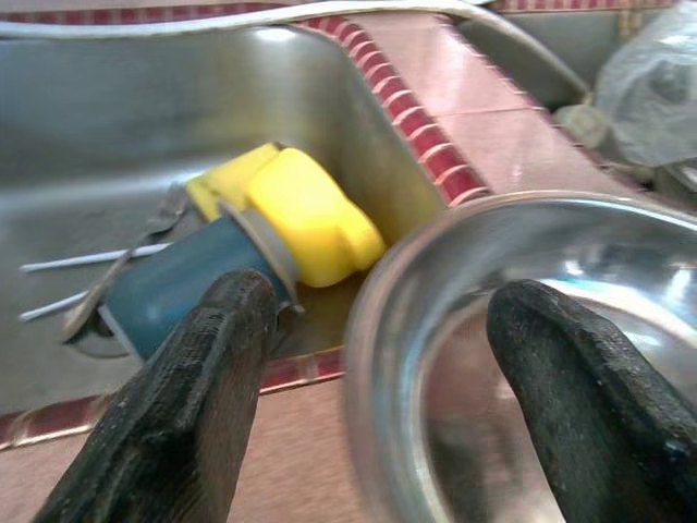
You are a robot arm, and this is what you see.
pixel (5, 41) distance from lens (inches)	12.4
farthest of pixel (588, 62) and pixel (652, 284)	pixel (588, 62)
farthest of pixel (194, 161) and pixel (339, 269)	pixel (194, 161)
